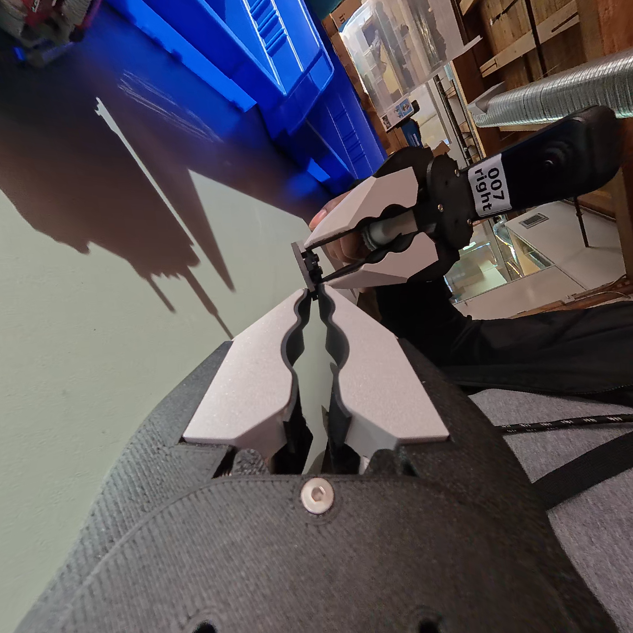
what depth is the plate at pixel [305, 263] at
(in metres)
Somewhere near 0.146 metres.

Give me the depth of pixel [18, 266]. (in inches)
About 3.7 inches.

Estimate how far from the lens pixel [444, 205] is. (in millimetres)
198 millimetres or so.

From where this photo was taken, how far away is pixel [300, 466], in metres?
About 0.168 metres from the camera.

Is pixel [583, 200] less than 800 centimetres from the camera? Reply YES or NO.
YES.

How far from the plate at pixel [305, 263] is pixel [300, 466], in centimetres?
Estimated: 12.5 centimetres.

